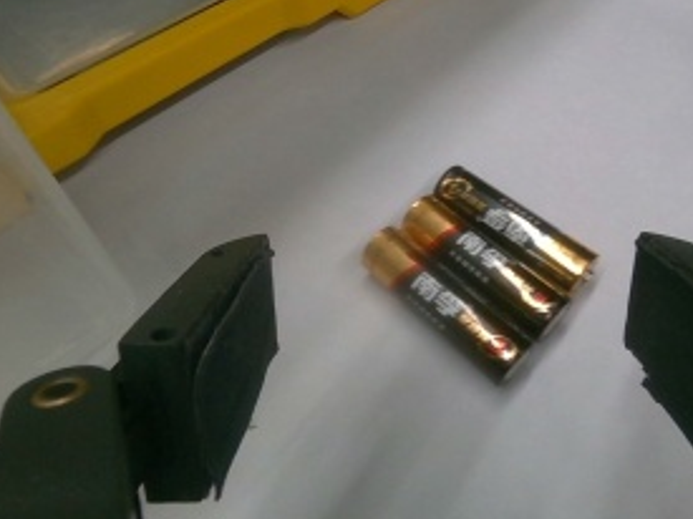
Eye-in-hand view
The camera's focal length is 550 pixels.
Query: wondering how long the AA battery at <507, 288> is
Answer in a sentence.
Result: I'd guess 48 millimeters.
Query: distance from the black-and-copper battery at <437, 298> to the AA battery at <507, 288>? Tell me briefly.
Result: Looks like 18 millimeters.
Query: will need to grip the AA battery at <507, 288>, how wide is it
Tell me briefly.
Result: 14 millimeters, roughly.
